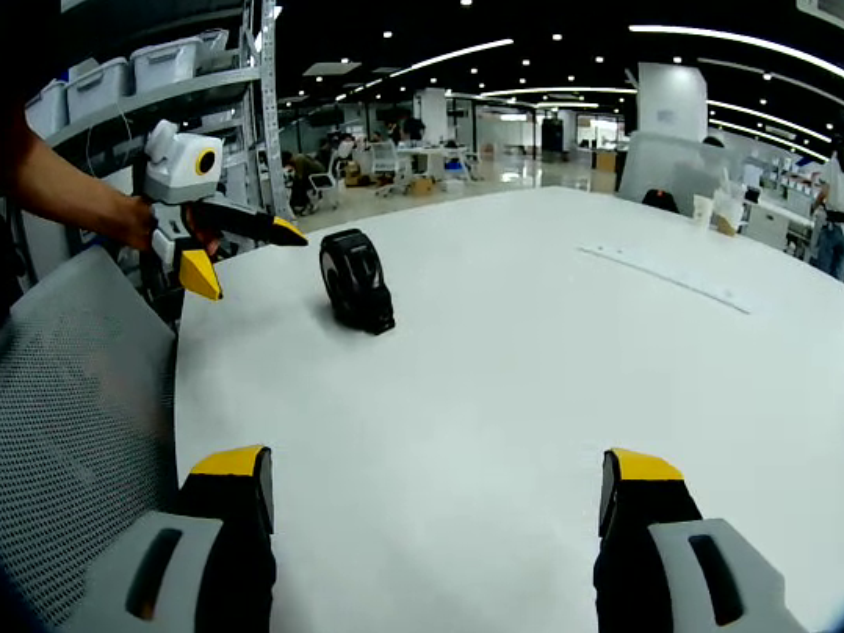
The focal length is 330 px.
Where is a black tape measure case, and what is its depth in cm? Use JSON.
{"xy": [359, 293], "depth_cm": 30.2}
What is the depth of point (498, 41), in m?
3.72
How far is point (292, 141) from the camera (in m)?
4.81
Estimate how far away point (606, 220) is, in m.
0.67
